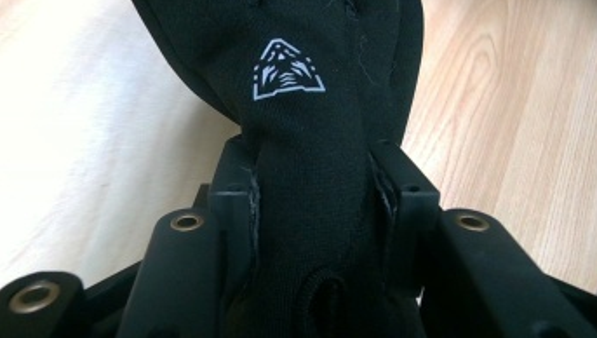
1. Report the depth value at point (423, 178).
3.4 inches.
2. What is the distance between the camera and point (596, 110)?
9.7 inches.
3. Point (204, 18) or point (108, 225), farther from camera?
Point (108, 225).
4. How far away does point (56, 129) sit from the point where this was shot?
6.1 inches.
5. Compute the depth of point (171, 13) in camera coordinates.
3.9 inches.
